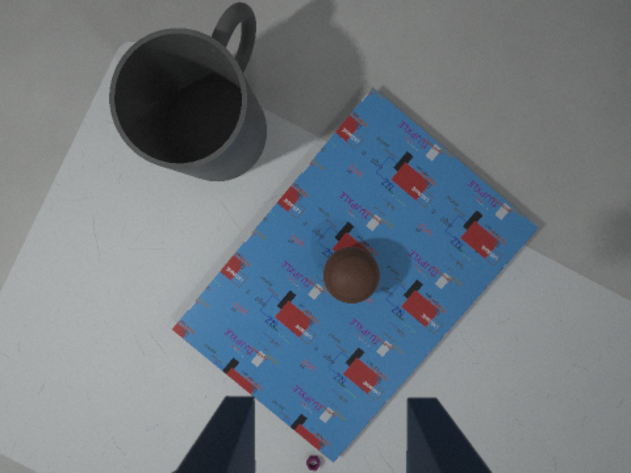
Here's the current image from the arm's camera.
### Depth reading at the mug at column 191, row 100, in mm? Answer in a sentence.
From the lens, the mug at column 191, row 100 is about 311 mm away.

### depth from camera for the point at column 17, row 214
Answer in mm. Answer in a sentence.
The distance from the camera to the point at column 17, row 214 is 321 mm.

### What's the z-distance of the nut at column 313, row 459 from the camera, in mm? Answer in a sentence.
The camera sees the nut at column 313, row 459 at a depth of 323 mm.

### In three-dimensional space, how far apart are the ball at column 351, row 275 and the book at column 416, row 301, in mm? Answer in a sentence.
The distance of the ball at column 351, row 275 from the book at column 416, row 301 is about 70 mm.

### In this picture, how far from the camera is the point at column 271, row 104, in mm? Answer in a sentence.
The point at column 271, row 104 appears at a camera distance of 315 mm.

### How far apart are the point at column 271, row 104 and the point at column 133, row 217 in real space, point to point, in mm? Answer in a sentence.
The point at column 271, row 104 and the point at column 133, row 217 are 138 mm apart.

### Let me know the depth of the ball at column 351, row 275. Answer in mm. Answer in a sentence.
The distance between the lens and the ball at column 351, row 275 is 271 mm.

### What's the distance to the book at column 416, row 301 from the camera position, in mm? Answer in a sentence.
Measured from the camera, the book at column 416, row 301 is 311 mm away.

